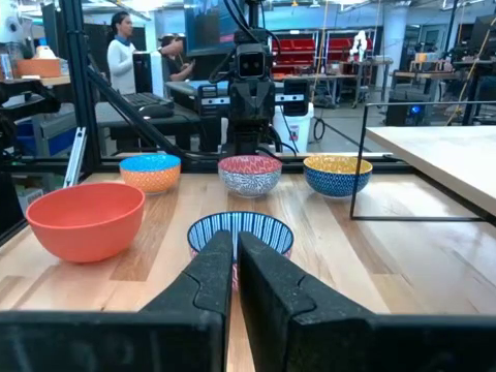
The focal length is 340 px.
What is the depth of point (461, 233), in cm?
47.8
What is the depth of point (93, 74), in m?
0.701
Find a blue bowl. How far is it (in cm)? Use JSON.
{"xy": [253, 222], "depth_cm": 42.4}
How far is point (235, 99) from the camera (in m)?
0.578
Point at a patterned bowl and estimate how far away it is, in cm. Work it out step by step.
Location: (253, 180)
Edges: (220, 176), (279, 176)
Apparent size = 279 − 220 = 59 px
Real size ≈ 10.4 cm
Depth = focal length × real size / apparent size = 340 × 10.4 / 59 = 59.9 cm
